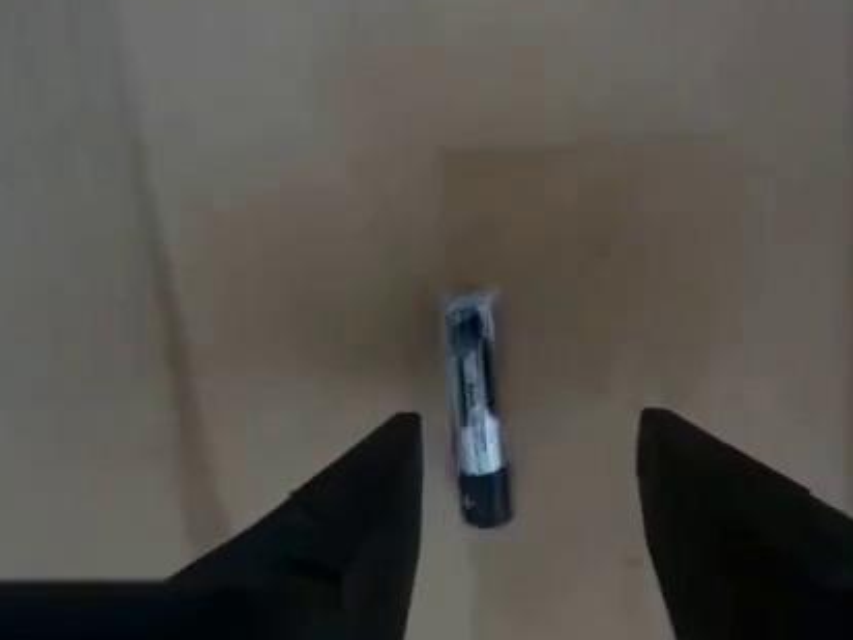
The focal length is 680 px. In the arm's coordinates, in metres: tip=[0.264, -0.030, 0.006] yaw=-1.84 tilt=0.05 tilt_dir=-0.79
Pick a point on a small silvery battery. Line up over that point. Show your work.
Small silvery battery: at (471, 317)
Spot straight below the gripper: (506, 402)
Error right in the image ≈ -0.006 m
Error up in the image ≈ 0.016 m
Image right, in the arm's axes = (cos(yaw), sin(yaw)) = (cos(-1.84), sin(-1.84)) = (-0.266, -0.964)
Image up, in the arm's axes = (-sin(yaw), cos(yaw)) = (0.964, -0.266)
Move = error right * image right + error up * image up = -0.006 * (-0.266, -0.964) + 0.016 * (0.964, -0.266) = (0.017, 0.002) m
Goal = tip + move = (0.264, -0.030) + (0.017, 0.002) = (0.281, -0.028) m
Distance to move = sqrt(0.017^2 + 0.002^2) = 0.017 m
Lined up before moving (within 0.02 m)? 0.017 < 0.02, so yes
